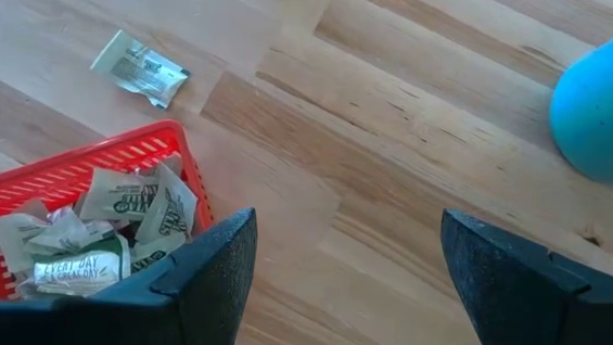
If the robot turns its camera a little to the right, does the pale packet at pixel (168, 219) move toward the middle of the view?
no

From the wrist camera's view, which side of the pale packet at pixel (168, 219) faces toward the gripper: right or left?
right

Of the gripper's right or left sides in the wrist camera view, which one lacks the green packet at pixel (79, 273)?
right

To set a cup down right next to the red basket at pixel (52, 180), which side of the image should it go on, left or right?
left

